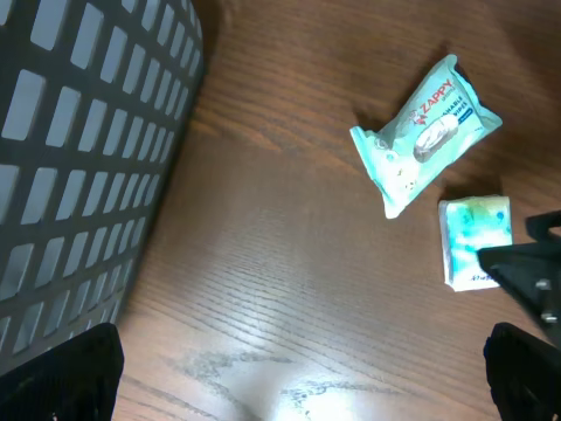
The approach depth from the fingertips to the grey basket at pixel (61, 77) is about 0.09 metres.
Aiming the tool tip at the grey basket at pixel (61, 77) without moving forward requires 0.10 metres left and 0.05 metres up.
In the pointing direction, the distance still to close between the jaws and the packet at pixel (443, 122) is 0.23 metres.
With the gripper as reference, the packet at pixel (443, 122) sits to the right.
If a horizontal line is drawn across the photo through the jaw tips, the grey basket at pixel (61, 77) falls above it.
